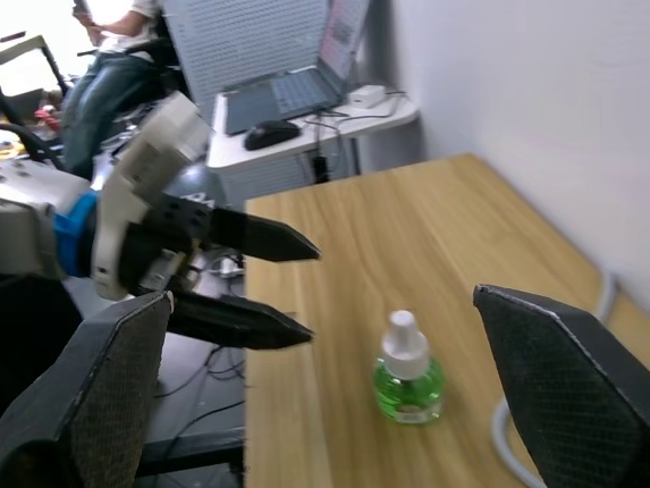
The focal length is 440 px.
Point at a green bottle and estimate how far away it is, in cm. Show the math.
Location: (406, 375)
Edge pixels: (374, 367), (440, 367)
Size in the image = 440 - 374 = 66 px
Physical size ≈ 4.1 cm
Depth = focal length * physical size / size in the image = 440 * 4.1 / 66 = 27.3 cm
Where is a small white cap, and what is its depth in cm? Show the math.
Location: (406, 347)
Edge pixels: (406, 311), (406, 379)
Size in the image = 379 - 311 = 68 px
Physical size ≈ 4.4 cm
Depth = focal length * physical size / size in the image = 440 * 4.4 / 68 = 28.5 cm
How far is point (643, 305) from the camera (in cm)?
32.8
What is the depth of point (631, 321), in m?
0.315
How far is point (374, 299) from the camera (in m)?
0.391
